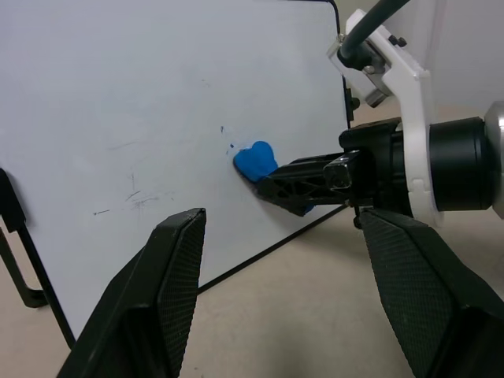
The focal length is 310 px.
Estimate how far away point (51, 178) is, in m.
0.16
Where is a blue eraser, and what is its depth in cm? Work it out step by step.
Position in the image: (254, 161)
Opposite edges: (239, 172), (272, 150)
Size in the image = √((272 - 239)² + (172 - 150)²) = 40 px
True size ≈ 3.1 cm
Distance from the camera = focal length × true size / size in the image = 310 × 3.1 / 40 = 24.0 cm
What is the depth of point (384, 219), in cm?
8.9
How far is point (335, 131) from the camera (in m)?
0.30
